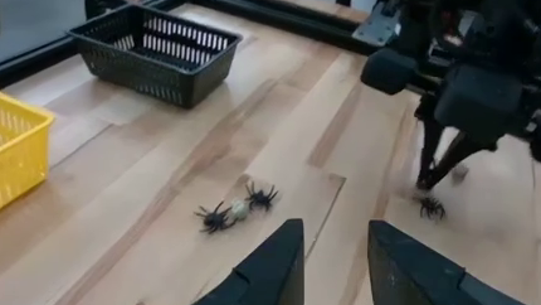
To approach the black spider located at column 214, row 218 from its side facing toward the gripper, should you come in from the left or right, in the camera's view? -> right
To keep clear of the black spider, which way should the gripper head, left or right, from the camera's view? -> right
